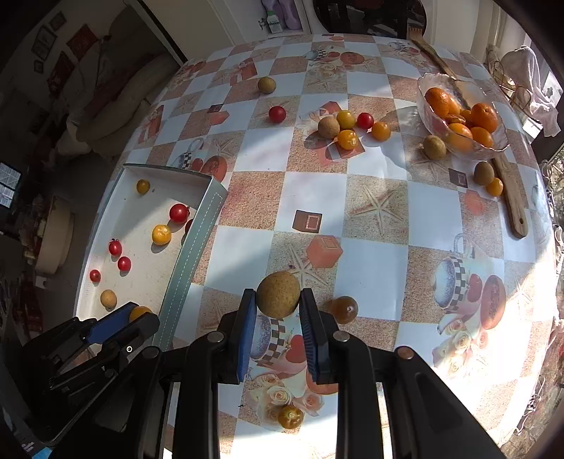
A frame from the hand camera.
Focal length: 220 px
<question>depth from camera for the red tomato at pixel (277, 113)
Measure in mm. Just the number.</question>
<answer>230</answer>
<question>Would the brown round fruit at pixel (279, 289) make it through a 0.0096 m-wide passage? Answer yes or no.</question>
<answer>no</answer>
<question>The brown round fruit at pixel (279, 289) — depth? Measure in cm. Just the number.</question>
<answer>10.7</answer>
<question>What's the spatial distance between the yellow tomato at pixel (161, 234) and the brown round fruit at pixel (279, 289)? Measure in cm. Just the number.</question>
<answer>17.7</answer>
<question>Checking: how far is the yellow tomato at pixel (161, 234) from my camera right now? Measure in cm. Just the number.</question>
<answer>22.1</answer>
